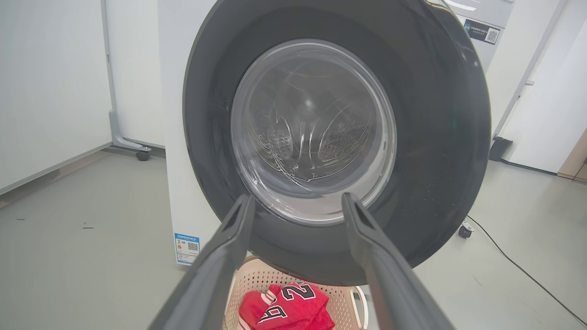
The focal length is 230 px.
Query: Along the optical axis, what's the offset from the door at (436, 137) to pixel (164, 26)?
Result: It's 137 millimetres farther away.
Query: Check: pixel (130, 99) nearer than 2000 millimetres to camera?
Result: Yes.
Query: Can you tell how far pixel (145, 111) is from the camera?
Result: Depth: 1032 millimetres.
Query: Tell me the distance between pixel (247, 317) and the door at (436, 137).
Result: Roughly 467 millimetres in a straight line.
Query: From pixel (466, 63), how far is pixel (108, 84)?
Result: Around 1287 millimetres, point to point.
